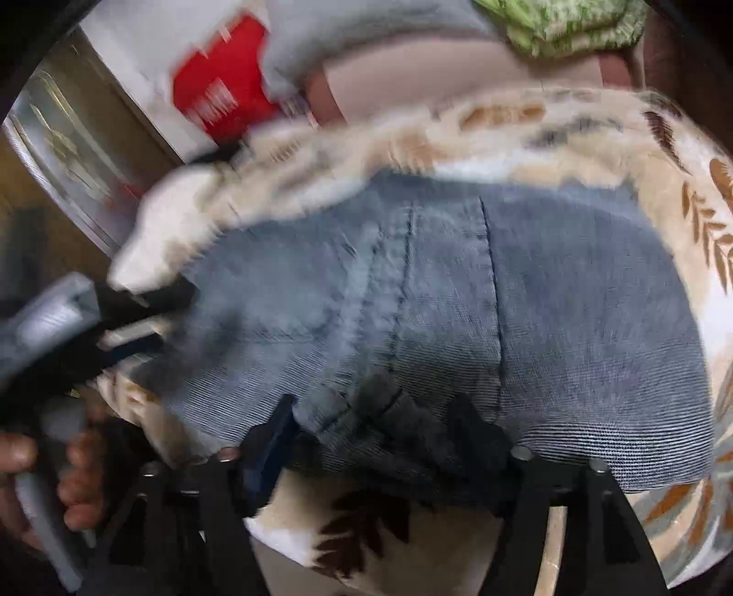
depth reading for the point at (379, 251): 175 mm.
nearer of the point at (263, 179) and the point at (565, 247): The point at (565, 247).
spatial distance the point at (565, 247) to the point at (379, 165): 245 mm.
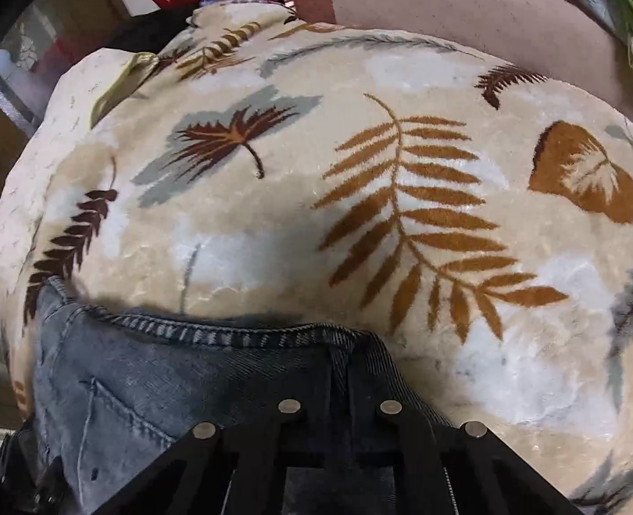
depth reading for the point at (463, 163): 150 mm.
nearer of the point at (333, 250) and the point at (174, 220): The point at (333, 250).
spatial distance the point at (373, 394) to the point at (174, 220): 162 mm.
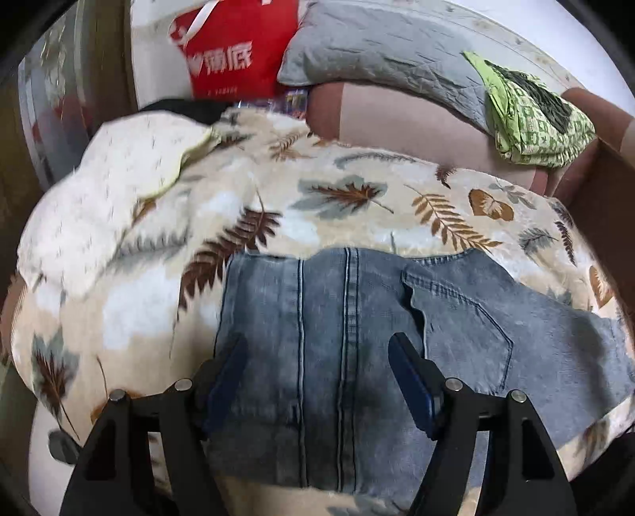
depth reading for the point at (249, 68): 430 mm.
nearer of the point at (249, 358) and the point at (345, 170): The point at (249, 358).
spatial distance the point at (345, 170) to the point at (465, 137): 392 mm.
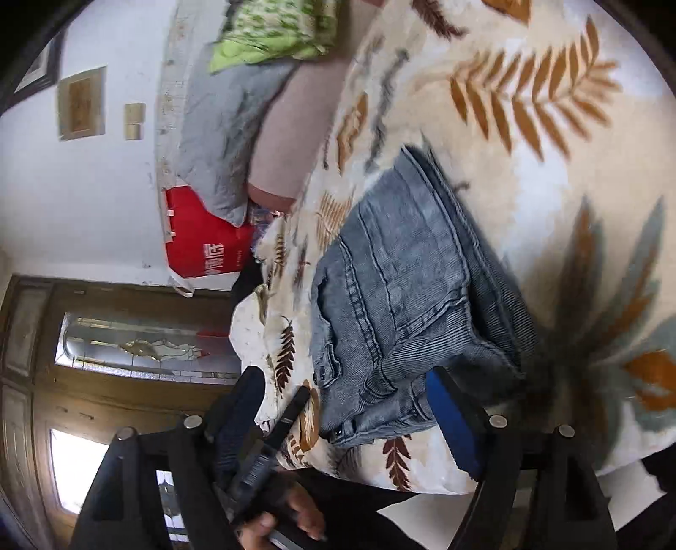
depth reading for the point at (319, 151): 553 mm.
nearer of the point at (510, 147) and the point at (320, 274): The point at (510, 147).
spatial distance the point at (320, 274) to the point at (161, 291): 1518 mm.
